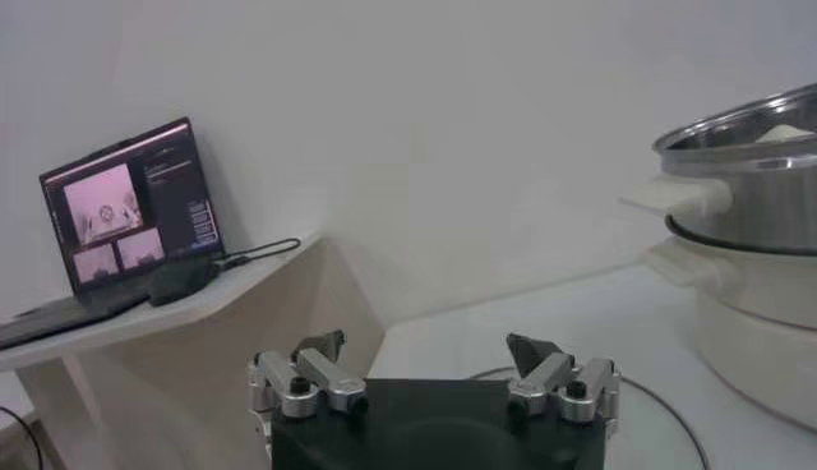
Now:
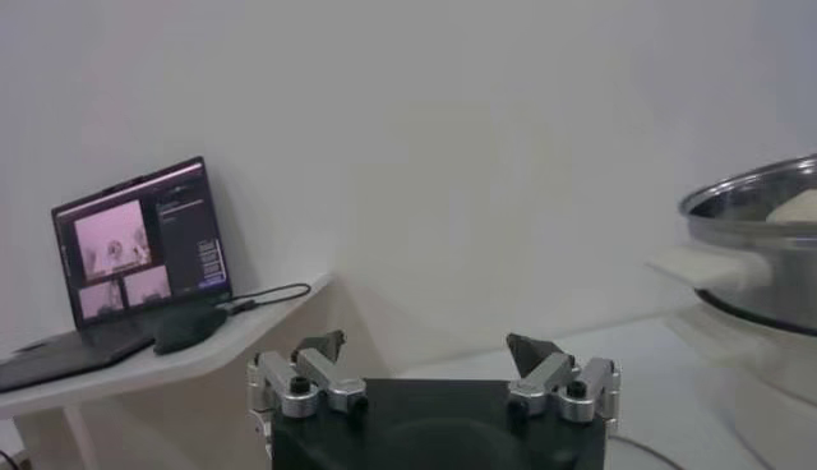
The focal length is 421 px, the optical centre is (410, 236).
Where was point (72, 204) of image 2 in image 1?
[59, 170]
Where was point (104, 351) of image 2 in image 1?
[101, 307]
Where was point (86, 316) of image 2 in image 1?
[82, 280]
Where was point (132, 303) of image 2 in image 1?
[126, 266]
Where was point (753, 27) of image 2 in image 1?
out of view
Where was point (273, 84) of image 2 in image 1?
[256, 41]
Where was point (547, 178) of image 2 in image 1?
[532, 129]
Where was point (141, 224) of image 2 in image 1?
[130, 187]
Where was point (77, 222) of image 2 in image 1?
[66, 188]
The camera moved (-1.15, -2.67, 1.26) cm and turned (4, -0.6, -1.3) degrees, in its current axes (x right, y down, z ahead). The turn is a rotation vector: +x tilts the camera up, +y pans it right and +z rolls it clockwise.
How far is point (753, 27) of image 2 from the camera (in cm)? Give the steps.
Match in image 1: out of view, so can't triangulate
Depth by eye ≈ 59.2 cm
